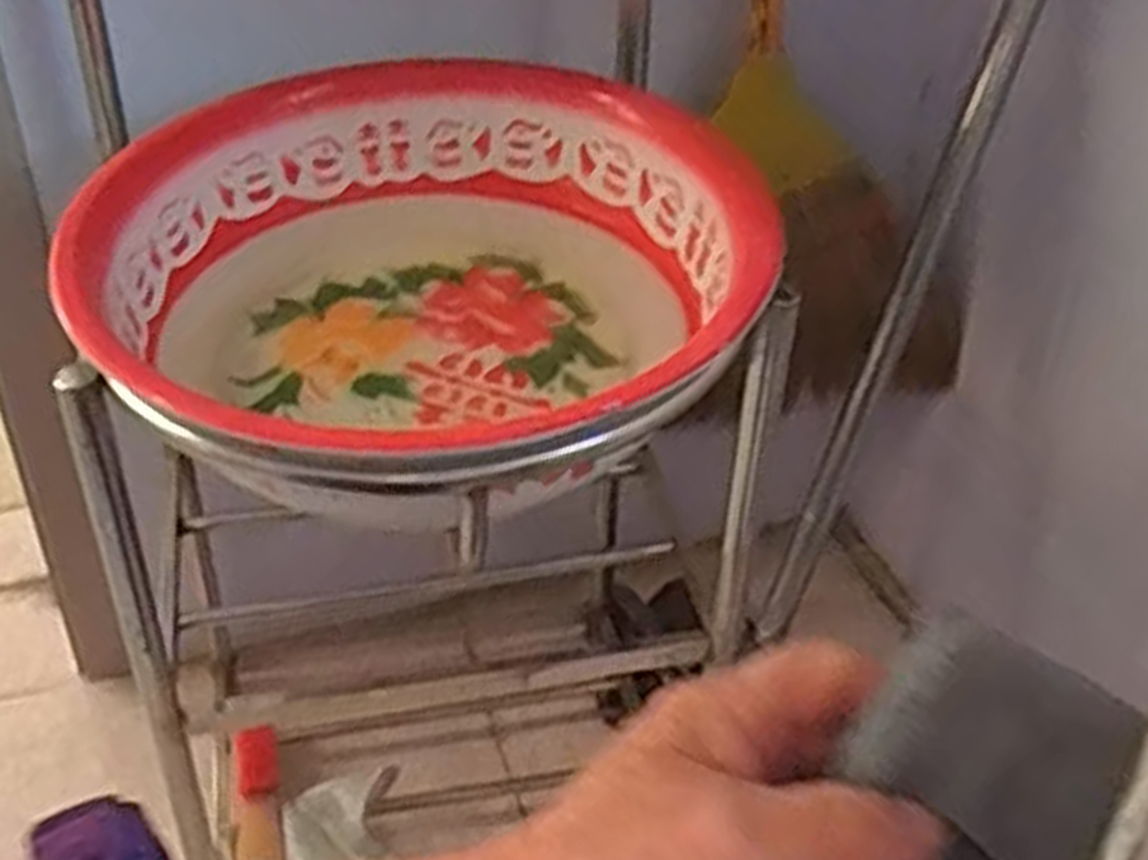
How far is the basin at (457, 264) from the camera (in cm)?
70.5
